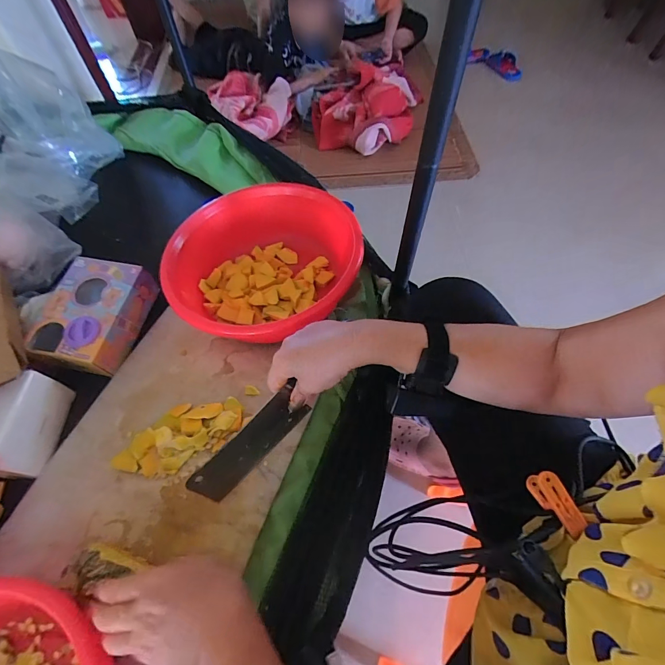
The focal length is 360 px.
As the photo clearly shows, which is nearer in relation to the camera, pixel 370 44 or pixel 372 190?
pixel 372 190

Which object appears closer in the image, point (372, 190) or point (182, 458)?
point (182, 458)

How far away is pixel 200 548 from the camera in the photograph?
1.417 feet

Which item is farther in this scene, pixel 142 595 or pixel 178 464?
pixel 178 464

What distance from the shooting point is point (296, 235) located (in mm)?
664

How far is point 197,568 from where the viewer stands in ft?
1.066

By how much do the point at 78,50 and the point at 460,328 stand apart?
1450 millimetres

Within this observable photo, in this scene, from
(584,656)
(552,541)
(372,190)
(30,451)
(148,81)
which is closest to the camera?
(584,656)

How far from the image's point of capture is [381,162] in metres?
1.284

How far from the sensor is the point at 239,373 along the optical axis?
55.0 centimetres

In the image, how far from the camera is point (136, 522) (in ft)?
1.481

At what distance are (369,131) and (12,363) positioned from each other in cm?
117.7

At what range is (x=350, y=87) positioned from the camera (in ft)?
4.232

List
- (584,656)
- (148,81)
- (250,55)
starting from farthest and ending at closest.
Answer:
(148,81) → (250,55) → (584,656)

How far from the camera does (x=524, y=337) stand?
1.169 feet

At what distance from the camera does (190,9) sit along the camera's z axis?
1.460 metres

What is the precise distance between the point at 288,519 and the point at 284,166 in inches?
27.28

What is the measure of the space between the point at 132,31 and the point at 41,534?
2.296 metres

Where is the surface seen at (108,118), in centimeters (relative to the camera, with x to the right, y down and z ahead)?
(-55.7, -53.3, 88.6)

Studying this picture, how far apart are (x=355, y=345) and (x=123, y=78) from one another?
2.018 metres

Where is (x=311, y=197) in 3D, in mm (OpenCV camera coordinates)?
(-36, -230, 609)

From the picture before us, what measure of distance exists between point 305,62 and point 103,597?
1708 mm

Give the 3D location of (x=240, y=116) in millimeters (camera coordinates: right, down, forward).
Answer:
(-331, -776, 1281)
